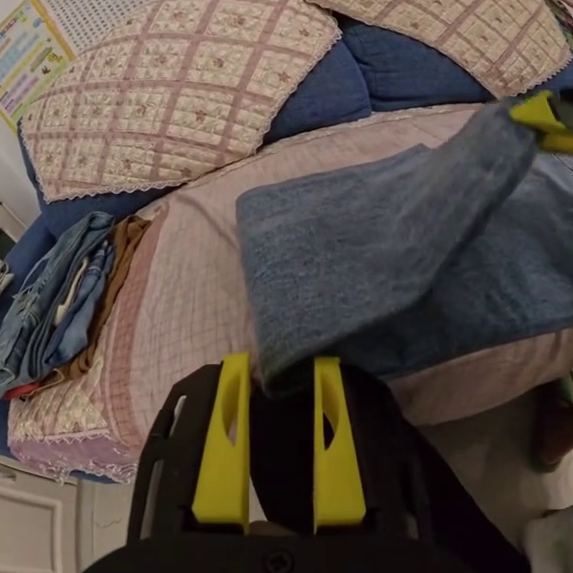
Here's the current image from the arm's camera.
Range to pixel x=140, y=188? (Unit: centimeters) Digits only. 104.5
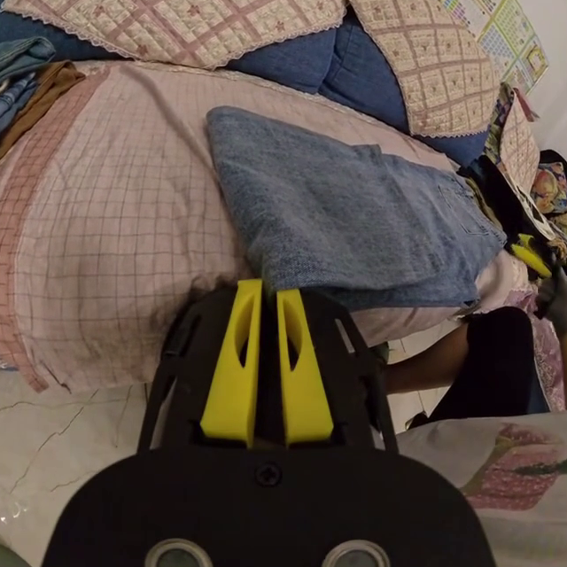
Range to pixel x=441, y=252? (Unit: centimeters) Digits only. 65.2
